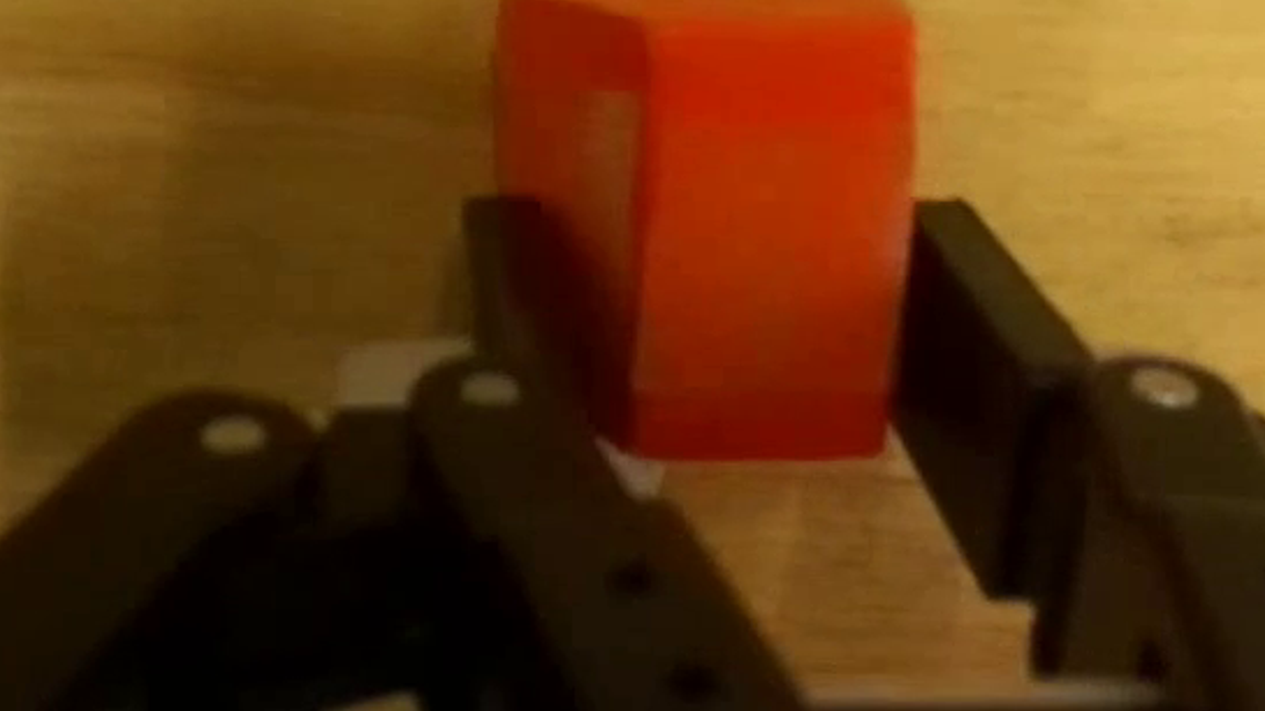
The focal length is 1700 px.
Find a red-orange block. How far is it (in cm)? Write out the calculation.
Position in the image: (707, 98)
Opposite edges: (550, 220), (909, 220)
Apparent span = 909 − 550 = 359 px
Actual span ≈ 3.1 cm
Depth = focal length × actual span / apparent span = 1700 × 3.1 / 359 = 14.7 cm
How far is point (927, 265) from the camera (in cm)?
16.0
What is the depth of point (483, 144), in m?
0.17
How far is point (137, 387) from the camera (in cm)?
17.3
